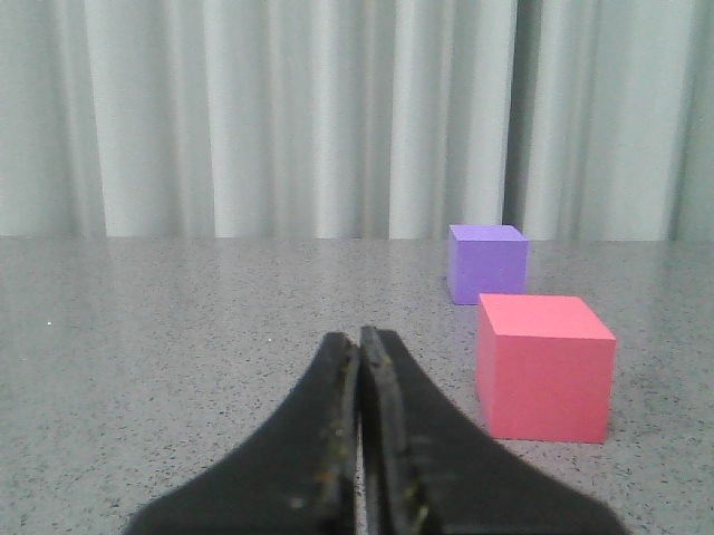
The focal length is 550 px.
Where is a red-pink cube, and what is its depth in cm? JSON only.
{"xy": [543, 346], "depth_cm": 28.0}
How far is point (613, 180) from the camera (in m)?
0.732
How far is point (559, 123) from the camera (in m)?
0.699
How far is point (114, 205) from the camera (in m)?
0.721
